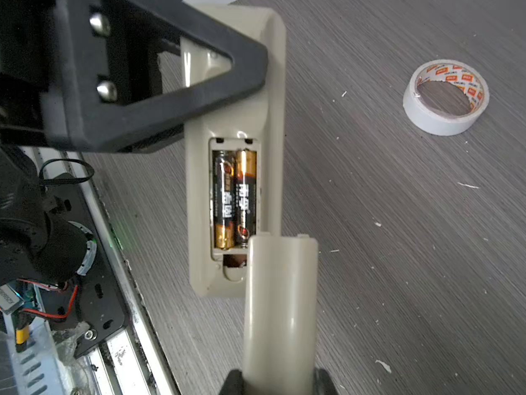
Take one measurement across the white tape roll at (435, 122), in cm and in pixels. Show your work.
Physical size ≈ 9.8 cm
Opposite edges: (428, 132), (463, 63)
Apparent size = sqrt((463 - 428)^2 + (132 - 63)^2) = 77 px
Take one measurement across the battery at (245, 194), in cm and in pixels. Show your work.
Physical size ≈ 4.5 cm
Opposite edges: (245, 149), (245, 246)
Apparent size = 246 - 149 = 97 px
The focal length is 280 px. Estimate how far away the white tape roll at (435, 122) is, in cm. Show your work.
Depth = focal length * physical size / apparent size = 280 * 9.8 / 77 = 35.6 cm
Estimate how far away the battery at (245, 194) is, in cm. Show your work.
Depth = focal length * physical size / apparent size = 280 * 4.5 / 97 = 13.0 cm
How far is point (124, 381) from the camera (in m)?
0.274
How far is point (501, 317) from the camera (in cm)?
27.8
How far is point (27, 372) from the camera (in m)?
0.278
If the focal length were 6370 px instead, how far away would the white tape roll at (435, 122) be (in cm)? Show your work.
Depth = focal length * physical size / apparent size = 6370 * 9.8 / 77 = 810.7 cm
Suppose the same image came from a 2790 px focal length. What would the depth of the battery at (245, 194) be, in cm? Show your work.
Depth = focal length * physical size / apparent size = 2790 * 4.5 / 97 = 129.4 cm
